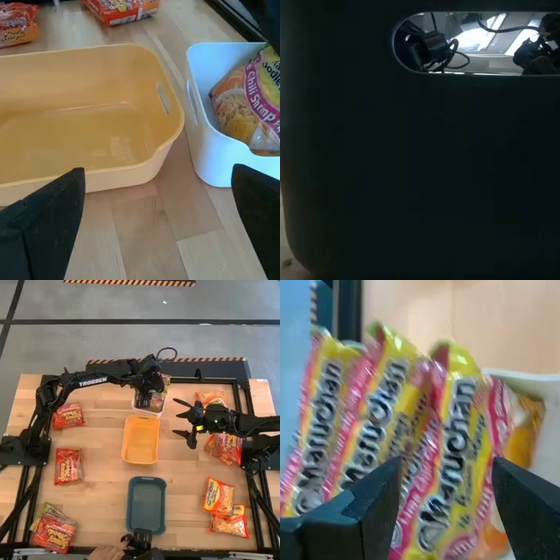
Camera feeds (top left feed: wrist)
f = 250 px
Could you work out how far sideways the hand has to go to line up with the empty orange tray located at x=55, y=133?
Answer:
Left 9.9 cm.
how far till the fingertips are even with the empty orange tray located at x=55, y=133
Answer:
~18.3 cm.
